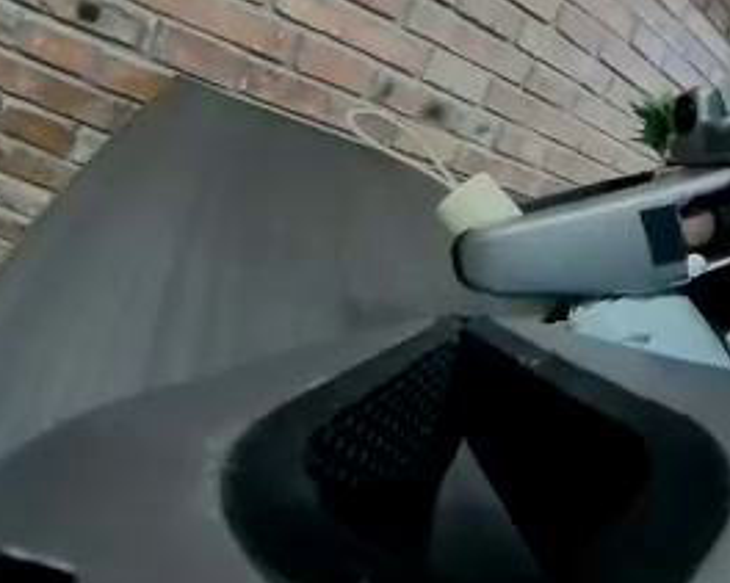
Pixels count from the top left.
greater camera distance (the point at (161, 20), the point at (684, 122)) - the point at (161, 20)
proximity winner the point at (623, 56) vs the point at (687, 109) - the point at (687, 109)
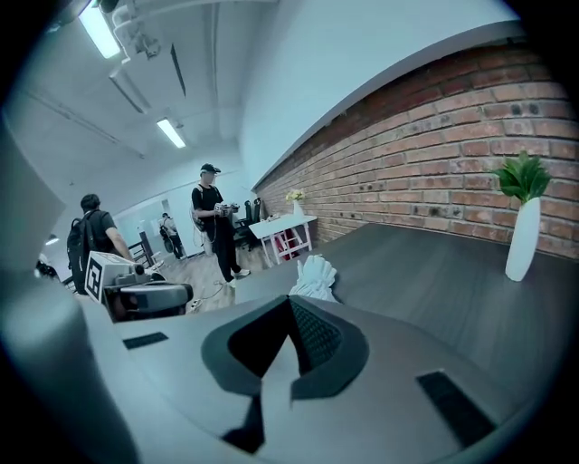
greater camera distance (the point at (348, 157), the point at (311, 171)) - the point at (311, 171)
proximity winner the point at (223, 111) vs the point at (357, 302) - the point at (357, 302)
